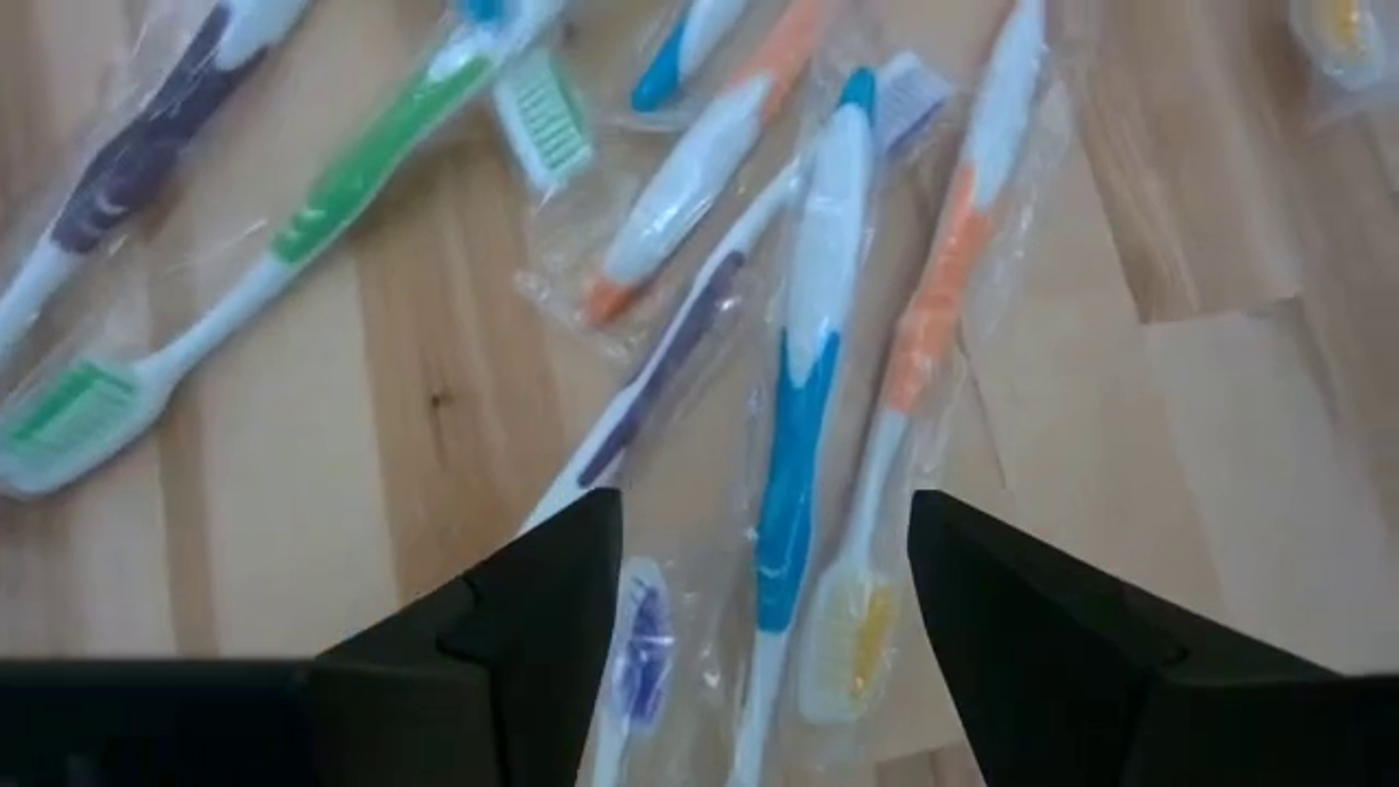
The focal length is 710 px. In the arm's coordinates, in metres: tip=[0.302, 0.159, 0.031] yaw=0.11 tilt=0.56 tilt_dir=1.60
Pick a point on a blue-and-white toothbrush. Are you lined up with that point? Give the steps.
Blue-and-white toothbrush: at (798, 394)
Going straight down, the gripper lands at: (738, 523)
Error right in the image ≈ 0.011 m
Error up in the image ≈ 0.026 m
Image right, in the arm's axes = (cos(yaw), sin(yaw)) = (cos(0.11), sin(0.11)) = (0.994, 0.110)
Image up, in the arm's axes = (-sin(yaw), cos(yaw)) = (-0.110, 0.994)
Move = error right * image right + error up * image up = 0.011 * (0.994, 0.110) + 0.026 * (-0.110, 0.994) = (0.008, 0.027) m
Target = tip + move = (0.302, 0.159) + (0.008, 0.027) = (0.310, 0.186) m
Length of the move = sqrt(0.008^2 + 0.027^2) = 0.028 m
Lined up (within 0.02 m)? 0.028 >= 0.02, so no
